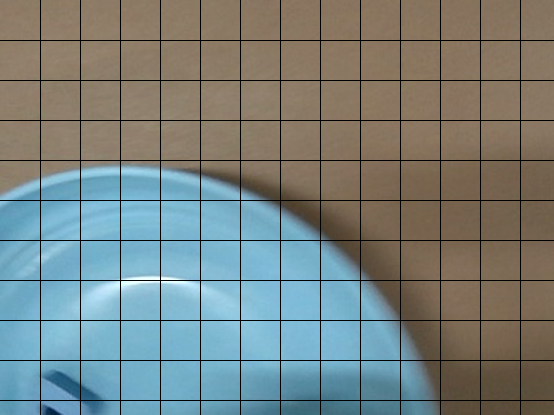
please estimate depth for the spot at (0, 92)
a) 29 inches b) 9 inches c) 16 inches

b

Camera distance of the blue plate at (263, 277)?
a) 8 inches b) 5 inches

a

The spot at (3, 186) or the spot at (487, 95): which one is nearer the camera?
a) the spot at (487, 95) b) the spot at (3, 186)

a

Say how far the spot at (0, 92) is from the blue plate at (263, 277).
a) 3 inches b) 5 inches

b

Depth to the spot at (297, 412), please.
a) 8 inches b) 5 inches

a

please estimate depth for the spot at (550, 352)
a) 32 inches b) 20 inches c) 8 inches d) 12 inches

c

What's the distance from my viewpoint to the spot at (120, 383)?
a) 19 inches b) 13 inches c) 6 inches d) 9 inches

d

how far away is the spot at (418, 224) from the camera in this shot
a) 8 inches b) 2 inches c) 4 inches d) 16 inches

a

